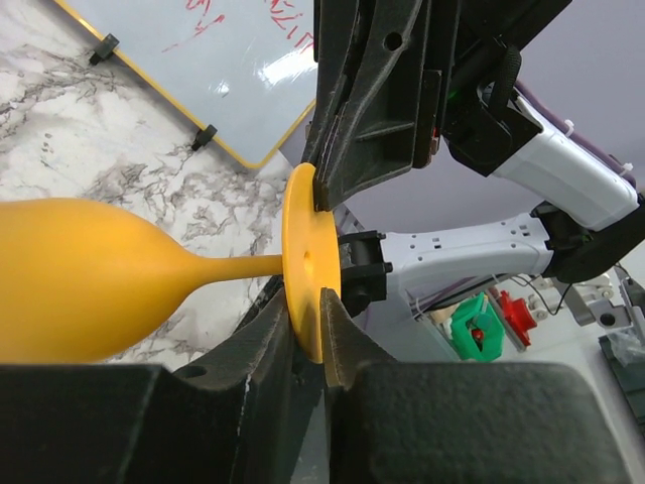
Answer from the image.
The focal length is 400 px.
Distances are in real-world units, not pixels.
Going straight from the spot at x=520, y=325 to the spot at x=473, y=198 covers 0.827 m.
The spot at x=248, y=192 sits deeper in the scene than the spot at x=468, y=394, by 0.565 m.
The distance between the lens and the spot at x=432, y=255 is 0.464 m.
